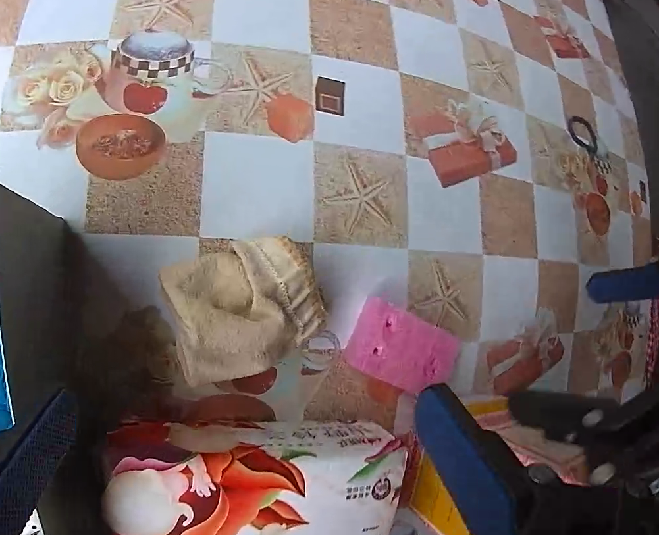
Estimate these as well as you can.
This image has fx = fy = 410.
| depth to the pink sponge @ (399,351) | 0.23 metres |
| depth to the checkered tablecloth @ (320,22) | 0.24 metres |
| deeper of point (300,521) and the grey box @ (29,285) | point (300,521) |
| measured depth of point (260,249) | 0.19 metres |
